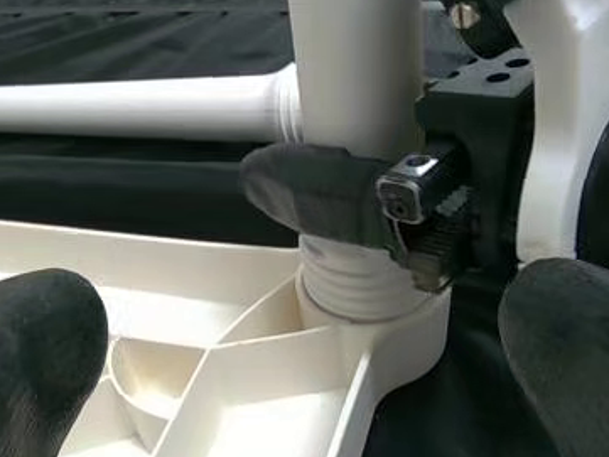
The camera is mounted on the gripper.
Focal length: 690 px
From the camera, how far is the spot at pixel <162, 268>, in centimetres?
29.2
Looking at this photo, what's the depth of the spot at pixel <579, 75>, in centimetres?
13.7
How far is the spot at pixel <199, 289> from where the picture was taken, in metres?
0.288
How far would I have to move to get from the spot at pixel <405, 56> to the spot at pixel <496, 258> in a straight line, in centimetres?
5.7
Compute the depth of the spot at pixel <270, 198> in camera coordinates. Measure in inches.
8.3
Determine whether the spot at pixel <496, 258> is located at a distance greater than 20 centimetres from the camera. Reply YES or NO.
NO
